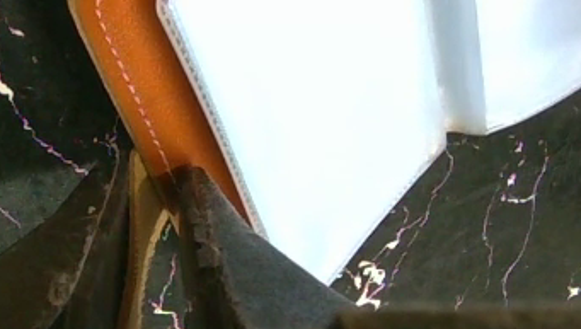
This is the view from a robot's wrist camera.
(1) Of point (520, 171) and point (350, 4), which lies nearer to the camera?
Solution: point (350, 4)
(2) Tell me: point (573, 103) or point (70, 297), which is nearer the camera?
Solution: point (70, 297)
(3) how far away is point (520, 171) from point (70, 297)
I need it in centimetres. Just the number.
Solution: 19.6
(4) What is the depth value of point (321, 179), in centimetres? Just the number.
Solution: 16.1
